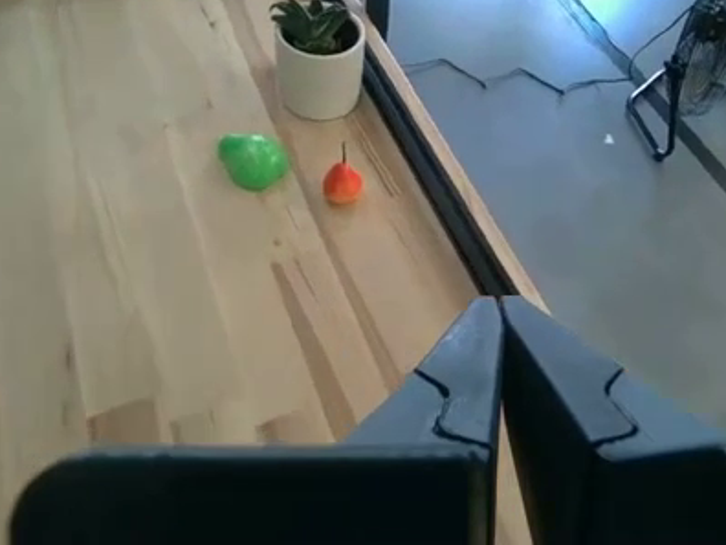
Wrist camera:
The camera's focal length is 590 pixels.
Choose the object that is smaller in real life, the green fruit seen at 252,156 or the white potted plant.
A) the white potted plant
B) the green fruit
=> B
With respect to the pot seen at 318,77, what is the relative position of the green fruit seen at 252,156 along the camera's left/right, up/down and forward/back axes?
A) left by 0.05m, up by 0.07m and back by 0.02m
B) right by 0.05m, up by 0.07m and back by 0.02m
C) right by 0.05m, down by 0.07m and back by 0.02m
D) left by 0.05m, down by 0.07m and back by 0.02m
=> D
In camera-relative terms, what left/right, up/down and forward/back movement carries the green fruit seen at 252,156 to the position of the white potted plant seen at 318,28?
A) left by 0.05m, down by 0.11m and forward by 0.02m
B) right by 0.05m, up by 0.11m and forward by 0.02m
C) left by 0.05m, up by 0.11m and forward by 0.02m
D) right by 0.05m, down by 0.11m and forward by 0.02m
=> B
